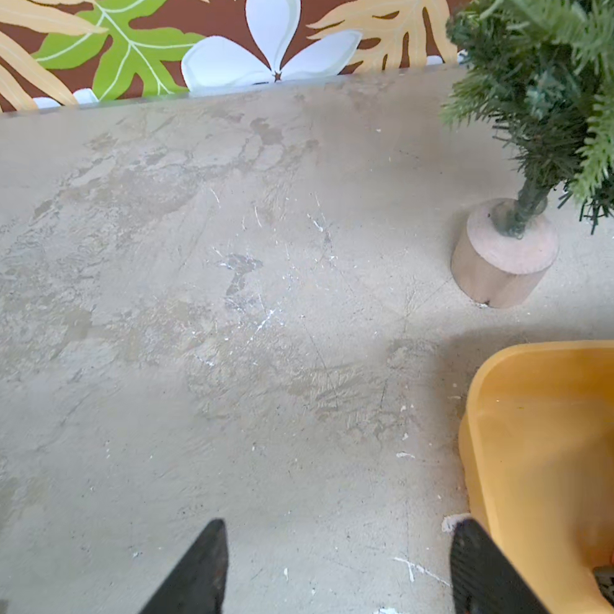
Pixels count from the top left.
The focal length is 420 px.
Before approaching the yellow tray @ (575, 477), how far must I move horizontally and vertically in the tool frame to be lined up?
Right: 16.6 centimetres; down: 14.6 centimetres

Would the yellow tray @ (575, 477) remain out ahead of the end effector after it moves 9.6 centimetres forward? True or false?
True

